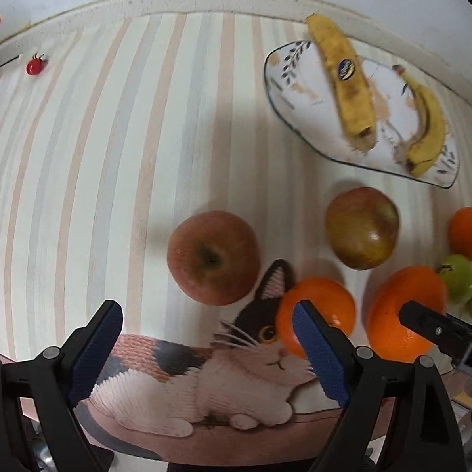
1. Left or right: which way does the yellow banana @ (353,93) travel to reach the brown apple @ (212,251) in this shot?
Left
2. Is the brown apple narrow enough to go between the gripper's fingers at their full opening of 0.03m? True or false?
False
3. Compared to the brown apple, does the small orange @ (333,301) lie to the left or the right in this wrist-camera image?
Right
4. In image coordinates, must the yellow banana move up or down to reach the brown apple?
Down
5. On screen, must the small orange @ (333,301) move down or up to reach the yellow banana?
Up
